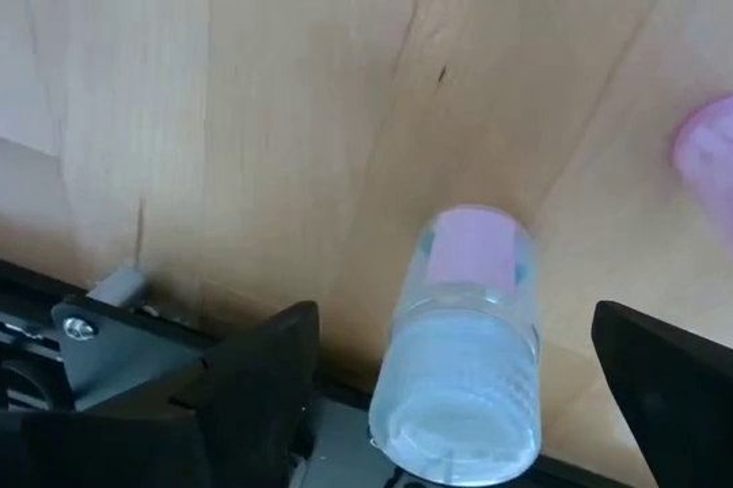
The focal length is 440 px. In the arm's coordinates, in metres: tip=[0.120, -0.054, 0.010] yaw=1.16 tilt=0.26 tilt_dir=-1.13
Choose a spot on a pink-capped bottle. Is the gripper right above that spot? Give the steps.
Pink-capped bottle: at (459, 344)
Where the gripper would land: (454, 324)
Offset right in the image ≈ 0.003 m
Offset up in the image ≈ 0.016 m (as if seen from straight overhead; perspective puts the point's pixel below the landing spot)
Image right, in the arm's axes = (cos(yaw), sin(yaw)) = (cos(1.16), sin(1.16)) = (0.399, 0.917)
Image up, in the arm's axes = (-sin(yaw), cos(yaw)) = (-0.917, 0.399)
Move = offset right * image right + offset up * image up = 0.003 * (0.399, 0.917) + 0.016 * (-0.917, 0.399) = (-0.013, 0.009) m
Goal = tip + move = (0.120, -0.054) + (-0.013, 0.009) = (0.107, -0.045) m
Length of the move = sqrt((-0.013)^2 + 0.009^2) = 0.016 m
Lined up (within 0.02 m)? 0.016 < 0.02, so yes
